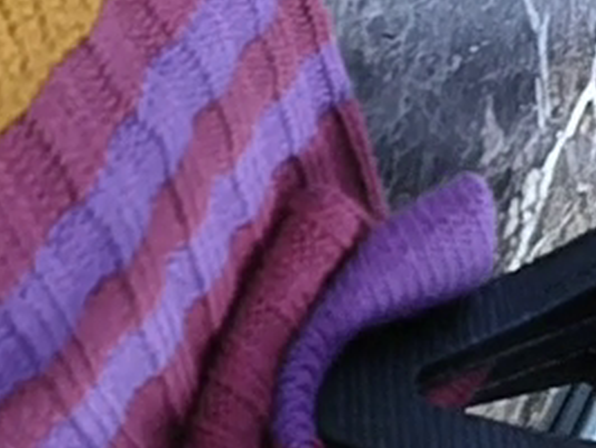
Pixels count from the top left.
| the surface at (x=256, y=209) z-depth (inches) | 4.1 |
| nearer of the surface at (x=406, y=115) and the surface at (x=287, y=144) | surface at (x=287, y=144) |
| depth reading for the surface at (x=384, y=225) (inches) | 4.4 |
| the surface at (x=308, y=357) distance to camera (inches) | 4.1 |
